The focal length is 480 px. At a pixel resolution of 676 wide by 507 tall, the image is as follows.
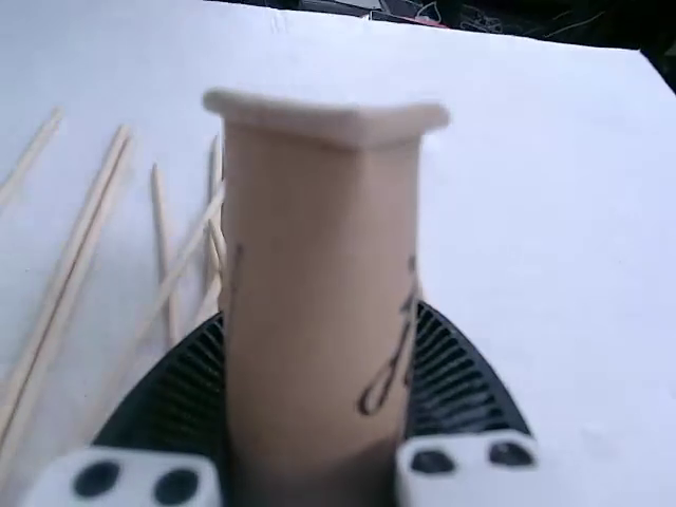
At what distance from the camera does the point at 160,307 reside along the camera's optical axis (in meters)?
0.236

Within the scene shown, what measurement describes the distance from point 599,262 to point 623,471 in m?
0.132

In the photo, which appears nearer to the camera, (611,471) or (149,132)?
(611,471)

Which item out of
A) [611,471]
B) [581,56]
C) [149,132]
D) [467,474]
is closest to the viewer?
[467,474]

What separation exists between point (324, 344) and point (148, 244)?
0.208 m

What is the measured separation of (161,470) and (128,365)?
0.511ft

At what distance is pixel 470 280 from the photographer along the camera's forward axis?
283 mm

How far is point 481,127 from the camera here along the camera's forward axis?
0.384m

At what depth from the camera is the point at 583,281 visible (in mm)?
297

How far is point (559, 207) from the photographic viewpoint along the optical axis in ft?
1.105

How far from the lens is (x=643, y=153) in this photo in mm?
401

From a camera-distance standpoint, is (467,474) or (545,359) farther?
(545,359)

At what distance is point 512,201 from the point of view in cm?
33.2

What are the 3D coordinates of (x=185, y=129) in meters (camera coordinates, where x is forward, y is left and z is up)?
(0.327, 0.100, 0.081)

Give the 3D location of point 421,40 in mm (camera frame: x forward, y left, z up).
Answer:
(459, -86, 197)

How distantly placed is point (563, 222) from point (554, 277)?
0.053 m

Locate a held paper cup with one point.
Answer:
[317,210]

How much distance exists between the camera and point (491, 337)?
0.854 feet
